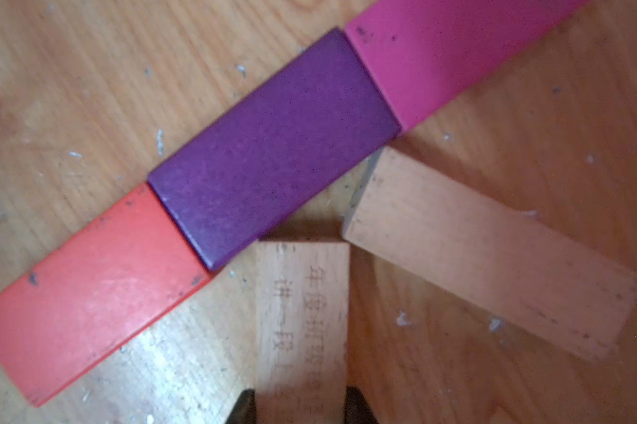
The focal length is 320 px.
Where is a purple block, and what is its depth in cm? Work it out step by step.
Location: (315, 120)
Edge pixels: (177, 223), (370, 78)
Size in the image = √((370 − 177)² + (223 − 78)²) = 241 px
Real size ≈ 5.9 cm
Depth = focal length × real size / size in the image = 320 × 5.9 / 241 = 7.8 cm
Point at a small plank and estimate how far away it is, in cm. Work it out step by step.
Location: (416, 219)
Edge pixels: (358, 189), (624, 322)
Size in the image = √((624 − 358)² + (322 − 189)²) = 297 px
Real size ≈ 7.6 cm
Depth = focal length × real size / size in the image = 320 × 7.6 / 297 = 8.2 cm
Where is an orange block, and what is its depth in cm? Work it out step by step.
Location: (125, 270)
Edge pixels: (0, 361), (178, 230)
Size in the image = √((178 − 0)² + (361 − 230)²) = 221 px
Real size ≈ 6.0 cm
Depth = focal length × real size / size in the image = 320 × 6.0 / 221 = 8.7 cm
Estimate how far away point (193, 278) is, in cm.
8.2
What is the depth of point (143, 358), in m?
0.10
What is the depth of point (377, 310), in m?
0.10
